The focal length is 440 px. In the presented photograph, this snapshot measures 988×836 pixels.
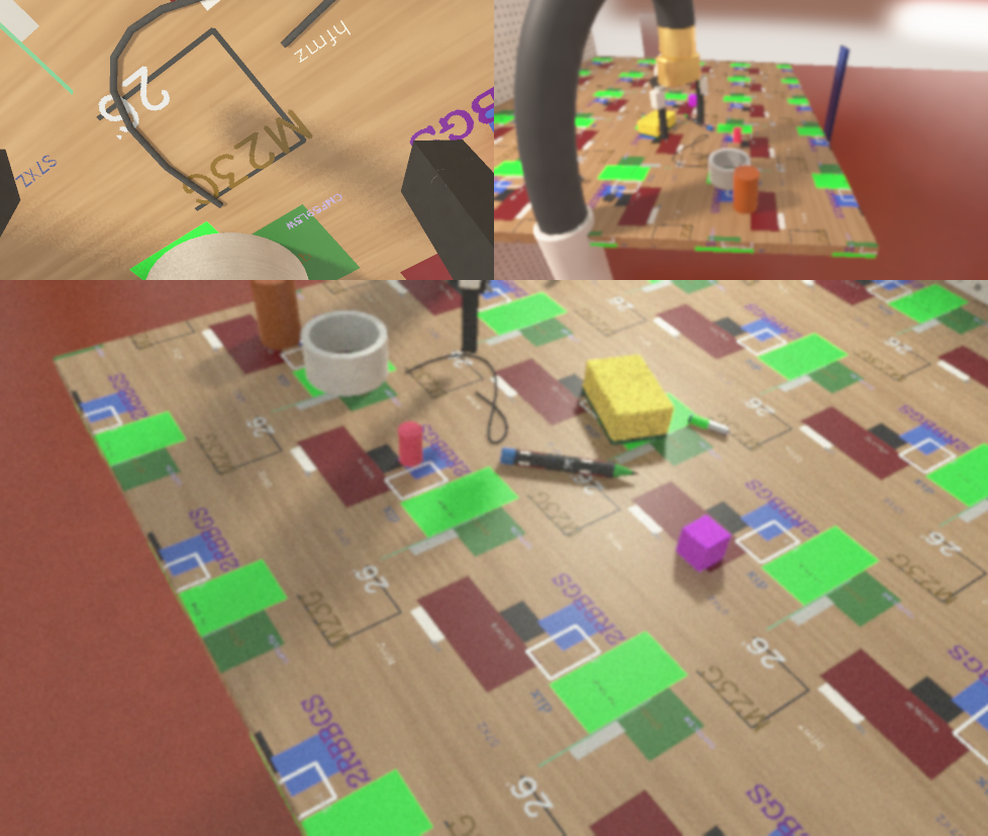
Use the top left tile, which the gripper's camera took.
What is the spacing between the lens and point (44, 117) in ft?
0.602

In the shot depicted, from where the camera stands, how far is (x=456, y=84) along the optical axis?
19.2cm

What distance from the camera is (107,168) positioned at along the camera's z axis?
20.0 centimetres

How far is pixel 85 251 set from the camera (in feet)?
0.743

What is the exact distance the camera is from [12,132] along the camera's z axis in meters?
0.186

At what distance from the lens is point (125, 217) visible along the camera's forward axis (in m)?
0.217

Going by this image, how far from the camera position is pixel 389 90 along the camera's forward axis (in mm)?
191

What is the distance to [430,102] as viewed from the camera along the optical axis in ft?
0.643

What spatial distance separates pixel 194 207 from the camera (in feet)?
0.710
